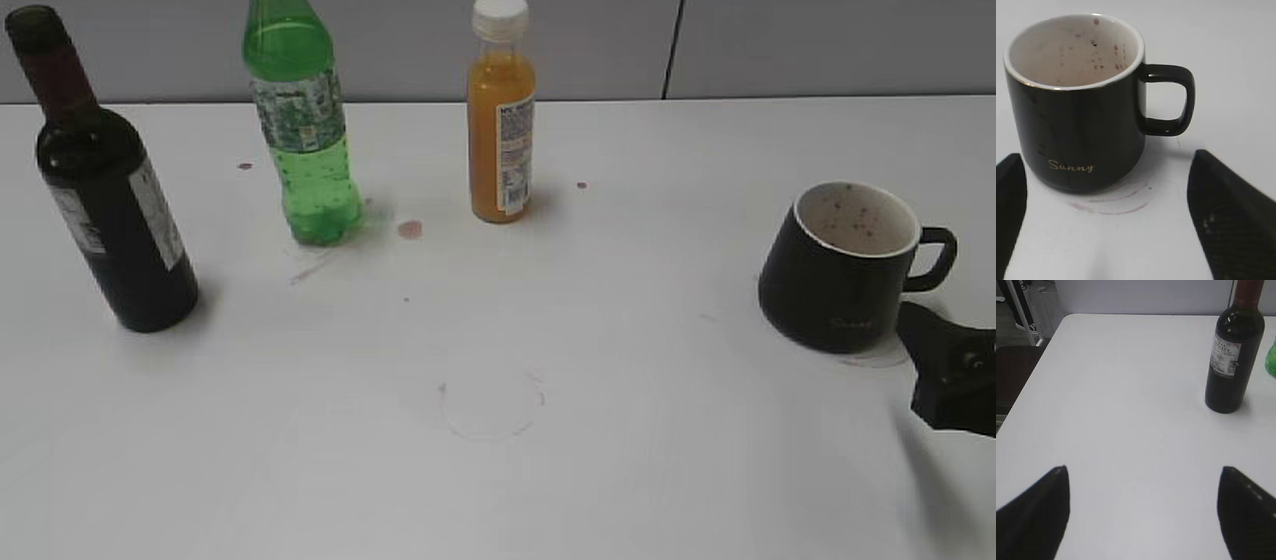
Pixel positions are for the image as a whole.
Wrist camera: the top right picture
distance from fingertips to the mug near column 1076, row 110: 0.052 metres
